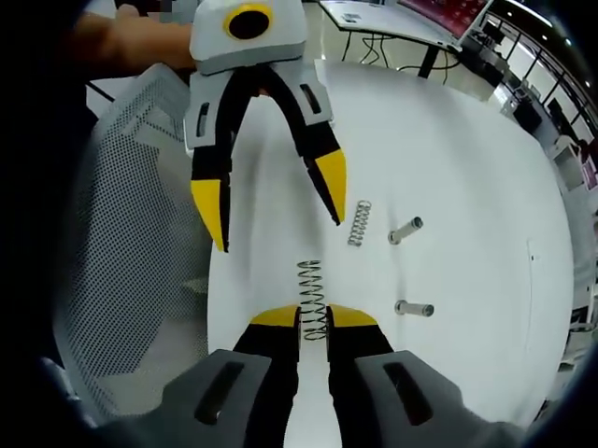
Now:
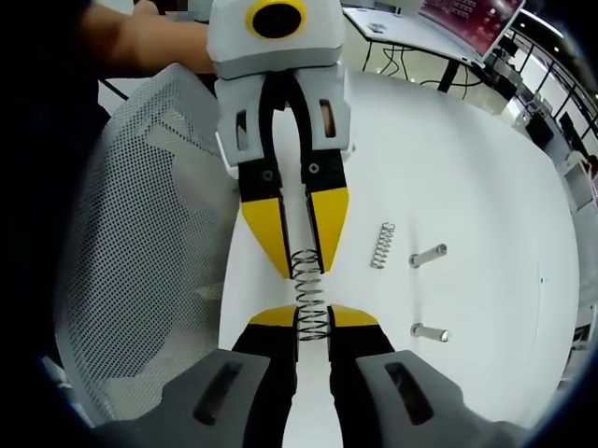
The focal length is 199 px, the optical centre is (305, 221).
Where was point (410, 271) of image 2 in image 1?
[390, 247]
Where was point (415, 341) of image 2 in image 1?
[400, 319]
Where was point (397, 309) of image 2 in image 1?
[379, 285]
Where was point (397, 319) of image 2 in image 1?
[380, 298]
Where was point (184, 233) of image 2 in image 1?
[171, 225]
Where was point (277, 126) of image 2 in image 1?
[255, 118]
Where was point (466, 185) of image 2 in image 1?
[445, 164]
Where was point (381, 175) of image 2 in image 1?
[357, 158]
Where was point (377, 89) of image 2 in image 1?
[354, 77]
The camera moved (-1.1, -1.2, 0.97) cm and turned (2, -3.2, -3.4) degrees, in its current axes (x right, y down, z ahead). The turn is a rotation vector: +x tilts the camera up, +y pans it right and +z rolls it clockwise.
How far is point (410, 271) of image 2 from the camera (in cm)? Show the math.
In image 1: (390, 247)
Lens distortion: too large to triangulate
Depth by eye ≈ 19.5 cm
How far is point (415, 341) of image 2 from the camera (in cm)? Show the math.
In image 1: (400, 319)
Lens distortion: too large to triangulate
Depth by eye ≈ 16.3 cm
